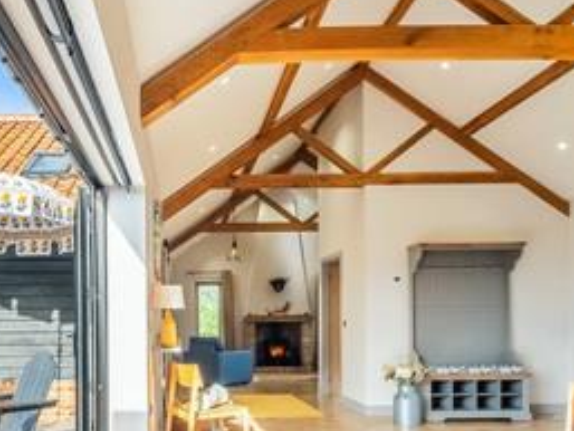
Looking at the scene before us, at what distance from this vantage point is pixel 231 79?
4.53m

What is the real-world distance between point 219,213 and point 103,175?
6871mm

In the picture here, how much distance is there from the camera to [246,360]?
7.69m

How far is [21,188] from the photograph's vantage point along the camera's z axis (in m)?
3.45

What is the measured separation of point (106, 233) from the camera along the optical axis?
10.6ft

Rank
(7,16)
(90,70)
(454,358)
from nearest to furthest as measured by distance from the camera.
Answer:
(7,16), (90,70), (454,358)

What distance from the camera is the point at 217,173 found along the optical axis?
21.1ft

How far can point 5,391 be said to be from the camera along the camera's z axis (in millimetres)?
4491

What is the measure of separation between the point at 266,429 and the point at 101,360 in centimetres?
252

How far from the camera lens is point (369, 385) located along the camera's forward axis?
5.99m

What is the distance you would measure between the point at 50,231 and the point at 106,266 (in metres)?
1.38

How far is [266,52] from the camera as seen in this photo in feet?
11.7

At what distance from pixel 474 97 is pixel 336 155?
1.53 metres

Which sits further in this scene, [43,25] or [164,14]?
[164,14]

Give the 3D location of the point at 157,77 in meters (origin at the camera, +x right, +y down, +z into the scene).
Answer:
(-0.79, -0.77, 3.26)

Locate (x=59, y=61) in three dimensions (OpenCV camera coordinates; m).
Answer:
(-0.72, -0.46, 1.69)

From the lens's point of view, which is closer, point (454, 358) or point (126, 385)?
point (126, 385)

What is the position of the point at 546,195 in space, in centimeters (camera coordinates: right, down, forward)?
(290, -11, 683)

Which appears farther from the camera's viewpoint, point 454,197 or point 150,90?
point 454,197

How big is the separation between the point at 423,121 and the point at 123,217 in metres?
4.47

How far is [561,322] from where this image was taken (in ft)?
21.5

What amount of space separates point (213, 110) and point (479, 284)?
3.74 meters

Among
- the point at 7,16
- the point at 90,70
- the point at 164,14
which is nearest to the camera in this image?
the point at 7,16
